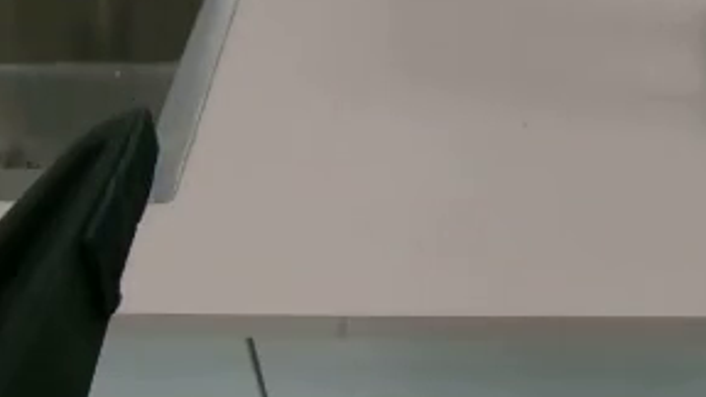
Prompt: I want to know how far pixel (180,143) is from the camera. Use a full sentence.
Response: From the lens, pixel (180,143) is about 434 mm away.

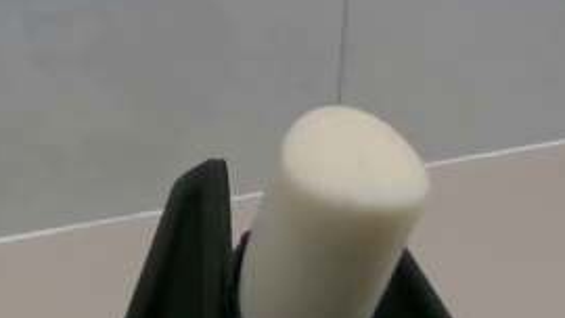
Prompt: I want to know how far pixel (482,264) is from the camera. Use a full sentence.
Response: From the lens, pixel (482,264) is about 608 mm away.

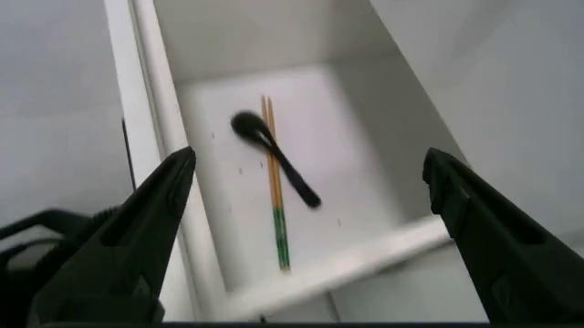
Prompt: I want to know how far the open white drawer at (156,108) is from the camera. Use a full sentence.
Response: From the lens, the open white drawer at (156,108) is about 246 mm away.

